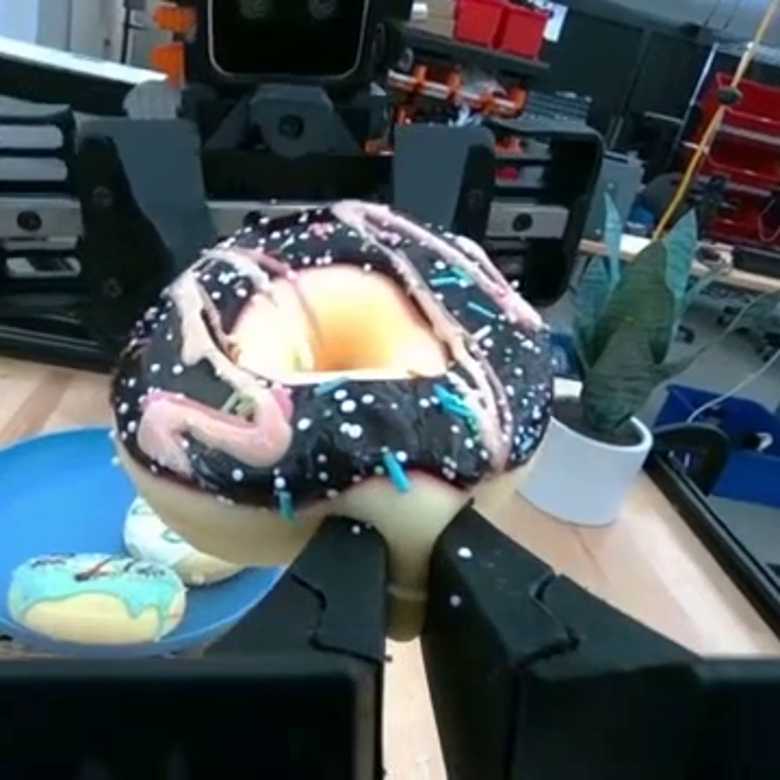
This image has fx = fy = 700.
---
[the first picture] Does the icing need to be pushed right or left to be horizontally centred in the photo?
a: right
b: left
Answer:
a
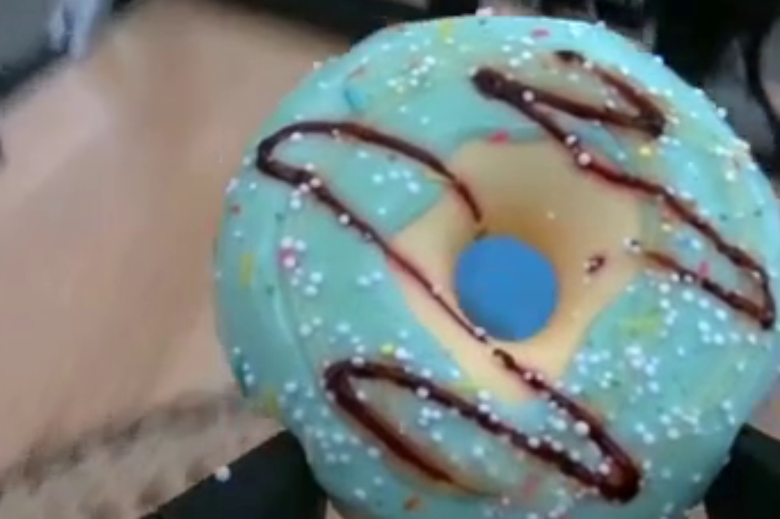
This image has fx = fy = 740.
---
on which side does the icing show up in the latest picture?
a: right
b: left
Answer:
a
